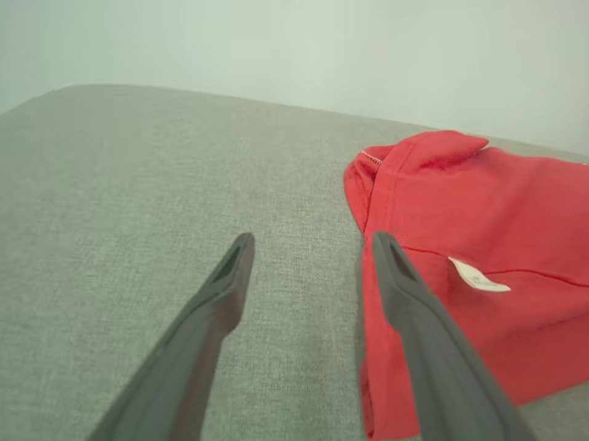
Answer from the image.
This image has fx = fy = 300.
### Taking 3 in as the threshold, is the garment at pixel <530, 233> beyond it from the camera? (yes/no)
Yes.

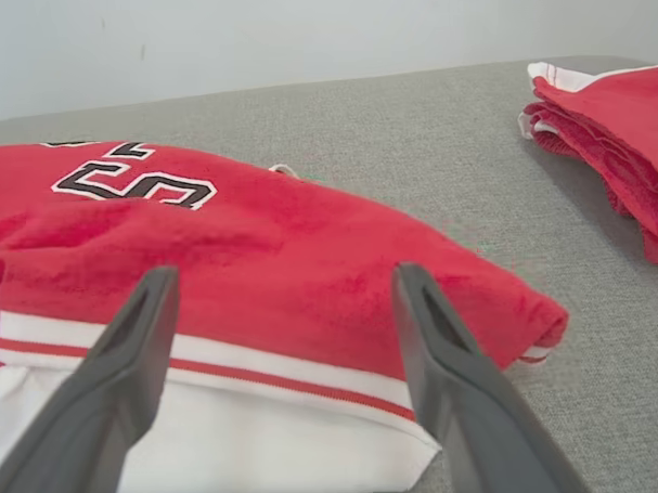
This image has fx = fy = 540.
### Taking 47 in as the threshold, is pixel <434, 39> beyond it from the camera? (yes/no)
No.

